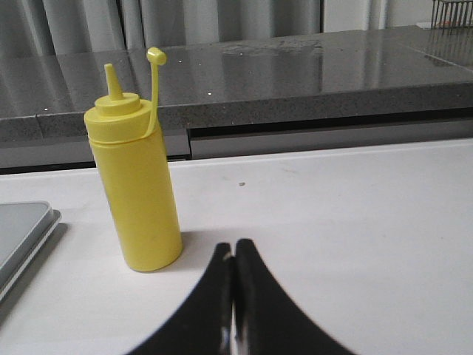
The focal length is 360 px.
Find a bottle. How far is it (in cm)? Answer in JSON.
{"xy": [122, 123], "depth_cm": 30.0}
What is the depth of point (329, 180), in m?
0.504
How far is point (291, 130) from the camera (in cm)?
59.2
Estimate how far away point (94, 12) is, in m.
1.062
